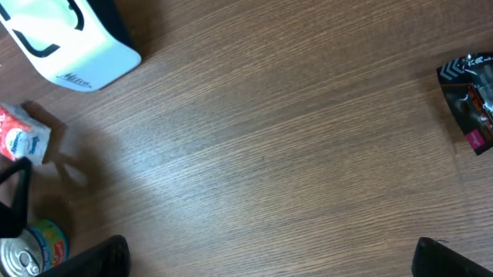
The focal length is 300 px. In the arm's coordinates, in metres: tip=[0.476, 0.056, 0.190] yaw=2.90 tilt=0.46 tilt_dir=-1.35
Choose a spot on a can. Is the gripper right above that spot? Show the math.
Can: at (29, 253)
Spot straight below the gripper: (316, 173)
Offset right in the picture ≈ -0.327 m
Offset up in the picture ≈ -0.100 m
Picture right, in the arm's axes = (cos(yaw), sin(yaw)) = (cos(2.90), sin(2.90)) = (-0.971, 0.239)
Picture up, in the arm's axes = (-sin(yaw), cos(yaw)) = (-0.239, -0.971)
Move = offset right · picture right + offset up · picture up = -0.327 · (-0.971, 0.239) + (-0.100) · (-0.239, -0.971) = (0.341, 0.019) m
New position = tip + move = (0.476, 0.056) + (0.341, 0.019) = (0.817, 0.075) m
Length of the move = √(0.341² + 0.019²) = 0.342 m
Lined up (within 0.02 m)? 0.342 ≥ 0.02, so no
